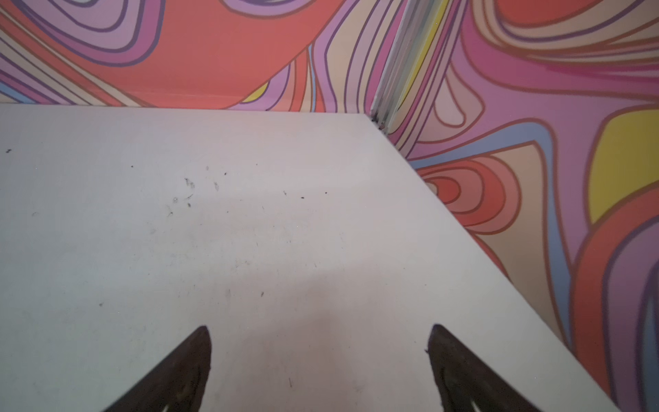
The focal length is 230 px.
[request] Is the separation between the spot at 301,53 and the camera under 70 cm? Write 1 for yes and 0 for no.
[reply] 1
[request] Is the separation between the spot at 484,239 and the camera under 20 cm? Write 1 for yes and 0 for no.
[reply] 0
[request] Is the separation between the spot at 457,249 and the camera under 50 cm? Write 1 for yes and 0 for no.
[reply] 1
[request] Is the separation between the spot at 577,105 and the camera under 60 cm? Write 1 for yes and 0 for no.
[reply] 1
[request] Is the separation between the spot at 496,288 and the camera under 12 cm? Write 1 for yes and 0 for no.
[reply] 0
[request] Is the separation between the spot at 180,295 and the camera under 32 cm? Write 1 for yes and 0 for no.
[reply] 1
